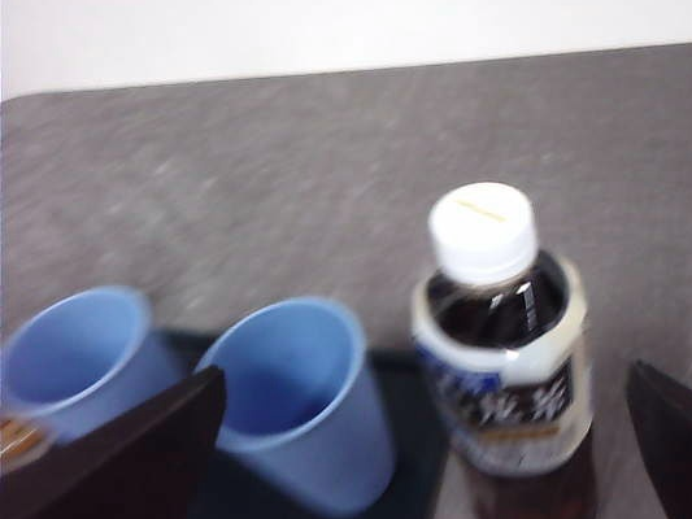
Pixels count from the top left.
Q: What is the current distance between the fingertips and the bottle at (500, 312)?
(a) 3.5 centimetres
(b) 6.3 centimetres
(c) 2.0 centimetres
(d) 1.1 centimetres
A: (b)
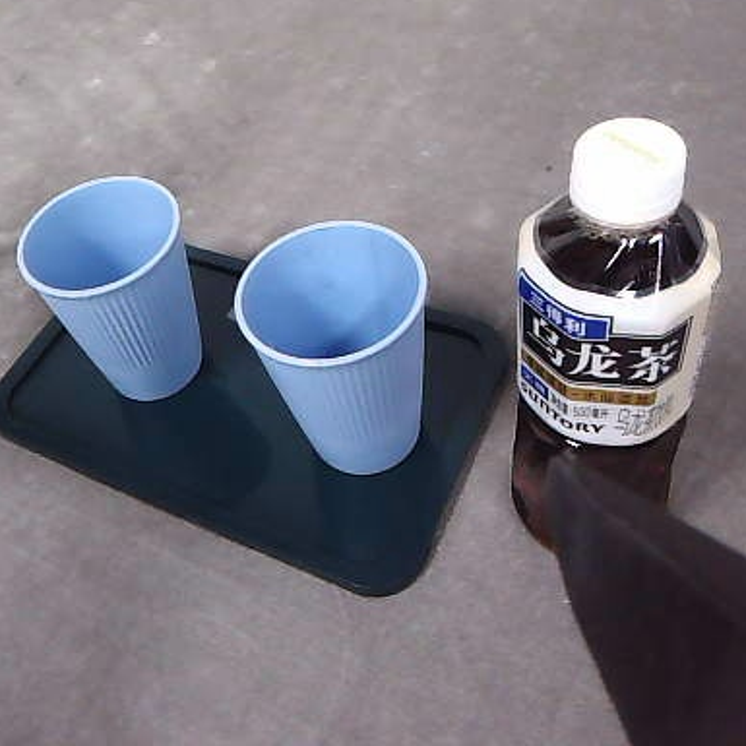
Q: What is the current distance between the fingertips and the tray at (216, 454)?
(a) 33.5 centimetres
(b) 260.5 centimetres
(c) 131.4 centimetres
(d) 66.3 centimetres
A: (a)
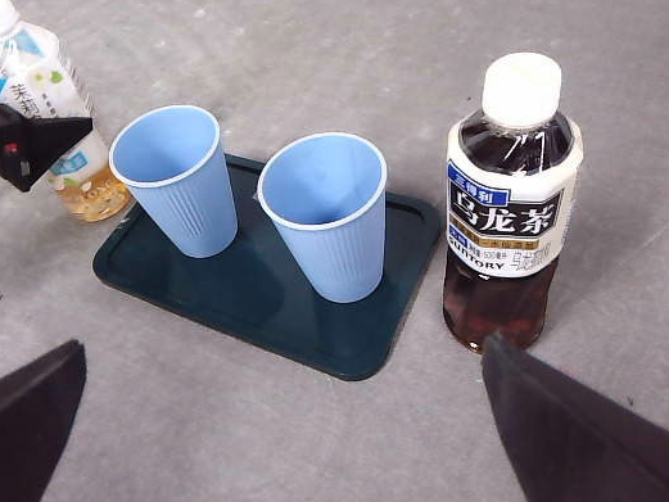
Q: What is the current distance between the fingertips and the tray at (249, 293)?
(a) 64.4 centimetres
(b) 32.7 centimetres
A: (b)
